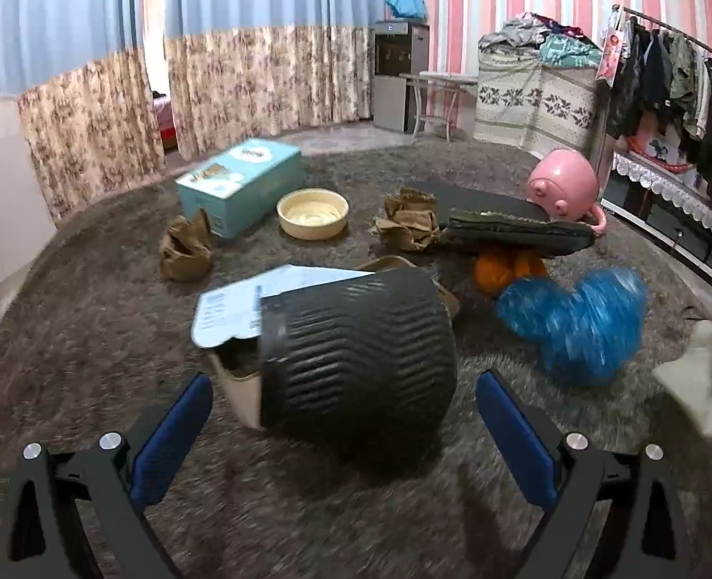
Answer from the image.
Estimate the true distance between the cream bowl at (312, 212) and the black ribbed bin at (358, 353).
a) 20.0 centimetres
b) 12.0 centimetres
a

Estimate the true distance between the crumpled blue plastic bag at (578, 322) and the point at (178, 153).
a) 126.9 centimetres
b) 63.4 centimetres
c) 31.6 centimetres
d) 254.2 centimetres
d

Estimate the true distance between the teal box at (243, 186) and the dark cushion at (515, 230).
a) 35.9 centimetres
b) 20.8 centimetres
b

